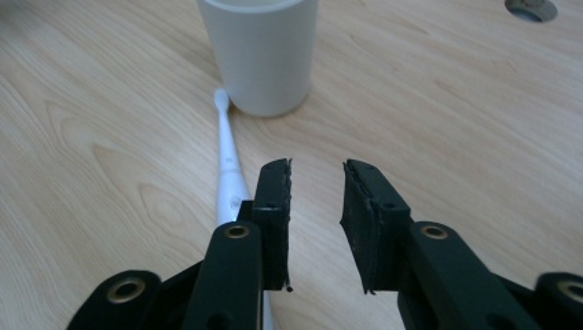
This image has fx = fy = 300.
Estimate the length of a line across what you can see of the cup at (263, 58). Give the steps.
Actual size ~ 6.5 cm
Edge pixels: (216, 58), (311, 58)
Size in the image = 311 - 216 = 95 px
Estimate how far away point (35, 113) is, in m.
0.248
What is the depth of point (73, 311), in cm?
17.4
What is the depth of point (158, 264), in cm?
18.7
